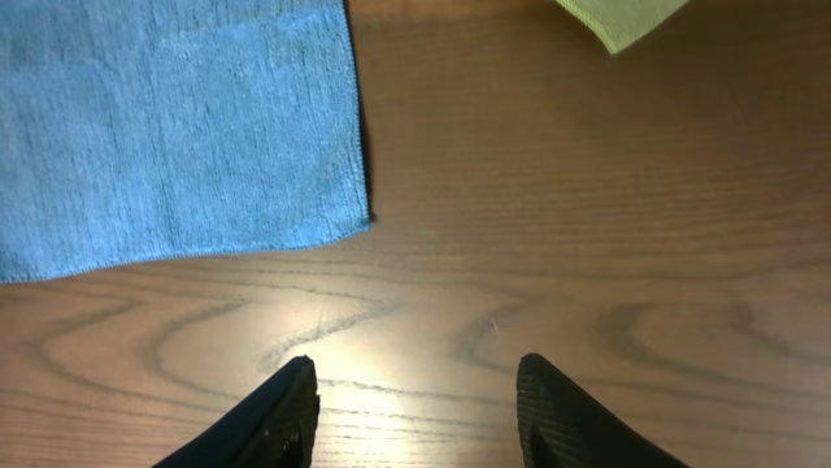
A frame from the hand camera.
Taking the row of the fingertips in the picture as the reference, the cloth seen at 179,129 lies above it.
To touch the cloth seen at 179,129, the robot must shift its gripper 6.4 in left, 0.6 in up and 8.7 in forward.
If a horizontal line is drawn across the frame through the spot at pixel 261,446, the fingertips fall above it.
